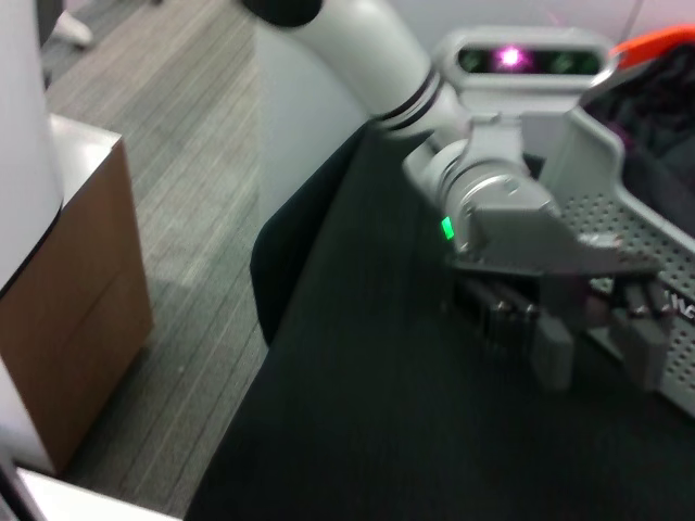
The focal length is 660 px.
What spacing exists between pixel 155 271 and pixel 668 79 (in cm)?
123.0

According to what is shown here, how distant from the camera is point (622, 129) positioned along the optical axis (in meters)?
0.575

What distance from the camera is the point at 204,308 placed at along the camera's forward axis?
1511mm

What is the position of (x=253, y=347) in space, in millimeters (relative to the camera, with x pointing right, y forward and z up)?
(-222, 1444, -186)

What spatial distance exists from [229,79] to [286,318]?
1.813 meters

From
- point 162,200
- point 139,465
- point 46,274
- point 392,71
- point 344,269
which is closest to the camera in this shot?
point 392,71

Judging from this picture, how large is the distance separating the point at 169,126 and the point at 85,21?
69.9cm

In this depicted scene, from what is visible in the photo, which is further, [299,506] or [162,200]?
[162,200]

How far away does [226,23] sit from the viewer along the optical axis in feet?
8.287

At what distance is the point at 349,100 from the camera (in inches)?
32.41

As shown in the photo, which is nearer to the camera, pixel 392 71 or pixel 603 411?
pixel 392 71

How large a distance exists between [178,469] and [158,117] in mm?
1188

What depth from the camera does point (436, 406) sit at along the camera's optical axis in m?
0.538

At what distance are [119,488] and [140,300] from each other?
0.351 m

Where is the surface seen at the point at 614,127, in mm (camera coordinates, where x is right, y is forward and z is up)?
(222, 568, 116)

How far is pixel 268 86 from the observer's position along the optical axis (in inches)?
33.12

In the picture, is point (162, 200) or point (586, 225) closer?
point (586, 225)

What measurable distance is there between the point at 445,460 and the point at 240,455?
0.156m

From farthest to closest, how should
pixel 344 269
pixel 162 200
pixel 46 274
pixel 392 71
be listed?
pixel 162 200
pixel 46 274
pixel 344 269
pixel 392 71

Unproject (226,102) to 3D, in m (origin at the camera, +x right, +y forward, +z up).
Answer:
(-0.414, 2.133, 0.520)

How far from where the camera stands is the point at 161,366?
4.562 feet

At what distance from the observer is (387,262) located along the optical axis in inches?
25.43

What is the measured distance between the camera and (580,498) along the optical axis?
0.499m
